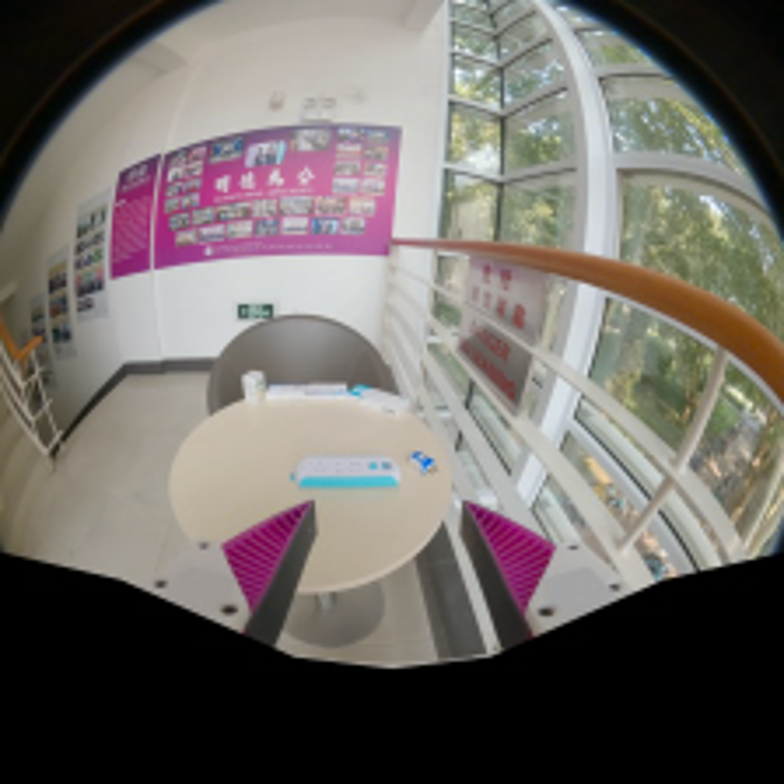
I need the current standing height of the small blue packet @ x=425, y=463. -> 0.8 in.
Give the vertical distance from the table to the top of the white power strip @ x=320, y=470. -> 1.2 in.
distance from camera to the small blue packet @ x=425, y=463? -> 23.2 in.
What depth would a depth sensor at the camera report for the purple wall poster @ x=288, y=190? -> 75.9 in.
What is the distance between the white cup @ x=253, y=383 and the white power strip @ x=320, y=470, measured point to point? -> 13.8 in.
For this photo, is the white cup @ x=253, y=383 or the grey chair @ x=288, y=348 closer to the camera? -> The white cup.
